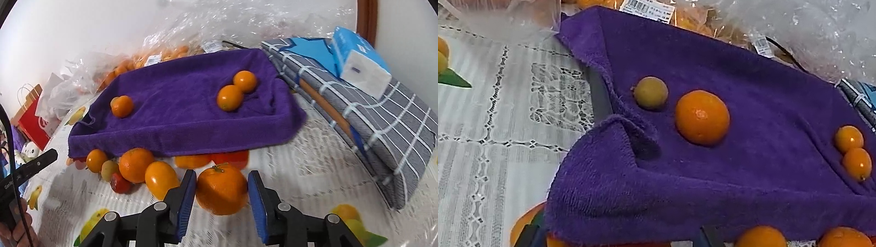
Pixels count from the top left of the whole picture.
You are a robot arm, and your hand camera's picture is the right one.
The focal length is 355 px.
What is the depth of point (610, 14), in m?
0.303
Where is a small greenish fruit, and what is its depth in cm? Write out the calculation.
Location: (650, 93)
Opposite edges: (638, 81), (663, 106)
Apparent size = sqrt((663 - 638)**2 + (106 - 81)**2) = 35 px
True size ~ 2.5 cm
Distance = focal length * true size / apparent size = 355 * 2.5 / 35 = 25.4 cm
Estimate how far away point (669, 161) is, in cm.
22.6
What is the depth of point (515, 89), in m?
0.235
